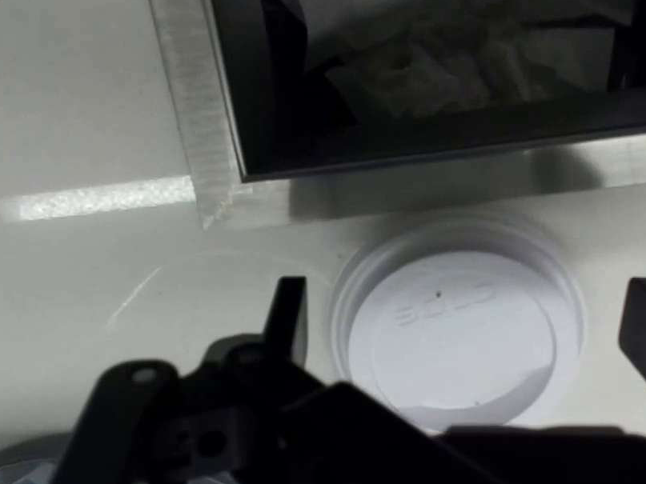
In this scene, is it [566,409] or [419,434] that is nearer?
[419,434]

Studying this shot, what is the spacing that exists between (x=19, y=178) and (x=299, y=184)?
96mm

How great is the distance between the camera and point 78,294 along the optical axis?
0.22 meters

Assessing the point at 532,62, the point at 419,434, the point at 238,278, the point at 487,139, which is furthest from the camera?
the point at 532,62

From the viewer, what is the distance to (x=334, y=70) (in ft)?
1.17

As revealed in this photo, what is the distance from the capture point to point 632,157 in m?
0.18

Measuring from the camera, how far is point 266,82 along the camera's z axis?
9.40 inches

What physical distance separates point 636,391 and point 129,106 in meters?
0.20

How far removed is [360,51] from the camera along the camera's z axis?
373 mm

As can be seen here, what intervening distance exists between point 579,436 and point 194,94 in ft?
0.48

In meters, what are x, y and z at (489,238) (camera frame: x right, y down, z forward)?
(0.056, -0.001, 0.195)

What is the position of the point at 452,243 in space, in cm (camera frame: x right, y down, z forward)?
(4.4, 0.1, 19.7)

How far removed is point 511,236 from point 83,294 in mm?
154

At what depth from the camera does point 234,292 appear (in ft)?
0.70

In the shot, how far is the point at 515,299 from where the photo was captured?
0.20m

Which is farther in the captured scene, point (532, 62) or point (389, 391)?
point (532, 62)

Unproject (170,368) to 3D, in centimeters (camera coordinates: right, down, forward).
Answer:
(-2.9, 2.4, 11.3)

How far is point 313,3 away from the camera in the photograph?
325 mm

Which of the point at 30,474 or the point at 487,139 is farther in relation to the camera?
the point at 30,474

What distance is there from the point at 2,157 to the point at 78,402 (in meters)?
0.10

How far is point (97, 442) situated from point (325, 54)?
0.30 m

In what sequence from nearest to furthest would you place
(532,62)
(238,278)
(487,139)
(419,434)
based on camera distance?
1. (419,434)
2. (487,139)
3. (238,278)
4. (532,62)

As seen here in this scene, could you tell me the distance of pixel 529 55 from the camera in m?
0.35
